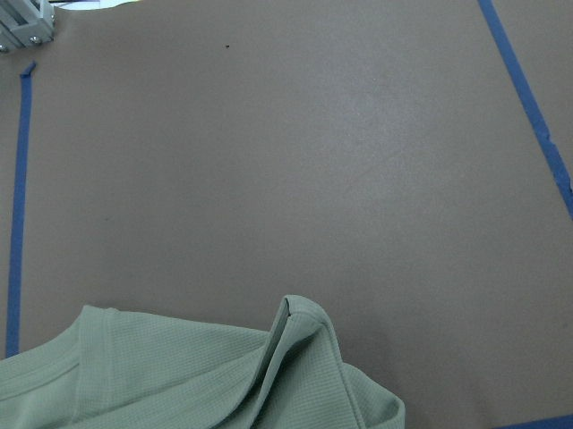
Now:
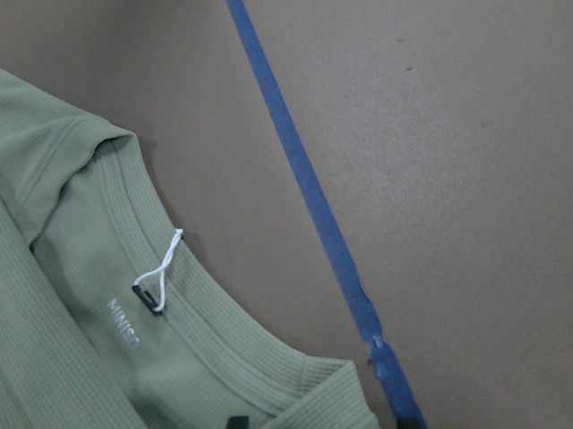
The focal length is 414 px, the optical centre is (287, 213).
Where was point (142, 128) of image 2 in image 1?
out of view
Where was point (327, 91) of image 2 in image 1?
[54, 224]
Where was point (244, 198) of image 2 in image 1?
out of view
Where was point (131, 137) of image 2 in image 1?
out of view
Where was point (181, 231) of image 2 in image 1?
out of view
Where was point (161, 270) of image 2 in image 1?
out of view
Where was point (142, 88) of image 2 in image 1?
out of view
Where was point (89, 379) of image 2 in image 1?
out of view
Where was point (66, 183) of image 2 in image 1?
out of view
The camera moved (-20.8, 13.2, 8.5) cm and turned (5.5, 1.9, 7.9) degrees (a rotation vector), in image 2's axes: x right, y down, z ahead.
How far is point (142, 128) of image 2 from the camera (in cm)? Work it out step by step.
Match in image 1: out of view, so can't triangulate
Estimated depth ≈ 23.6 cm
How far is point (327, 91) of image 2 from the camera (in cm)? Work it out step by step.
Match in image 1: (54, 224)
Lens distortion: small
Corrected for the turn = (54, 224) rotated by (-5.5, -1.9, -7.9) degrees = (40, 298)
Parallax in x = 40 - 327 = -287 px
Pixels from centre = 40 - 287 = -247 px
Depth = (focal length × move right - pixels from centre × move ahead) / parallax = (414 × (-20.8) - (-247) × 8.5) / (-287) = (-8611.2 - (-2099.5)) / (-287) = -6511.7 / (-287) = 22.7 cm
